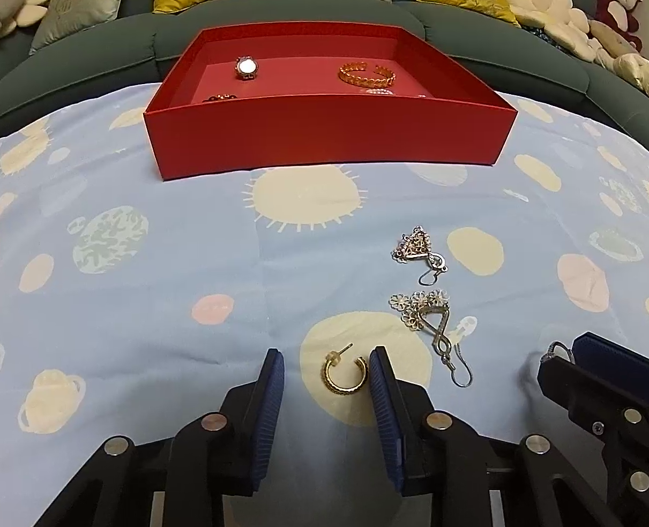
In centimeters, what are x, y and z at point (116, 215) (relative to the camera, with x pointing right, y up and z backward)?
(-12.7, 3.1, -17.3)

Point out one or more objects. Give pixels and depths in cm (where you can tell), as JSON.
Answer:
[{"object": "watch", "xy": [247, 68], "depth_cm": 28.8}, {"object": "red tray", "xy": [327, 143], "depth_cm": 19.3}, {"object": "gold hoop", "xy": [344, 373]}, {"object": "gold bracelet", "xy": [367, 74]}]

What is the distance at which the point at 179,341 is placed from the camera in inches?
5.04

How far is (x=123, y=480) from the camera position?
51 millimetres

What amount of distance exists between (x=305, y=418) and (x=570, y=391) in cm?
10.1

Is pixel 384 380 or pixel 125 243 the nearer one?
pixel 384 380

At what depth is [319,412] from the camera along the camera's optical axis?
11.4cm

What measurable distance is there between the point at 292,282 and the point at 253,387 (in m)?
0.062

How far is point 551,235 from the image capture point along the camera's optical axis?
0.183 metres

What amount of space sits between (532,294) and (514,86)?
3.202 ft

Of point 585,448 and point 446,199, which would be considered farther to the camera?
point 446,199

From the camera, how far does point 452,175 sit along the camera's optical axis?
210 millimetres

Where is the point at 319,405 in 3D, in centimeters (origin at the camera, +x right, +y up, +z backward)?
(-0.2, -5.3, -11.7)

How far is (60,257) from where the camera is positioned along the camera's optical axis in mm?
151

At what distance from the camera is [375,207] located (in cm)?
18.4

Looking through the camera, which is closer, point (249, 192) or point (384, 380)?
point (384, 380)

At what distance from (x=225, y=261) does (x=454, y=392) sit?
0.118m

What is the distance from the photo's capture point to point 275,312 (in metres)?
0.140
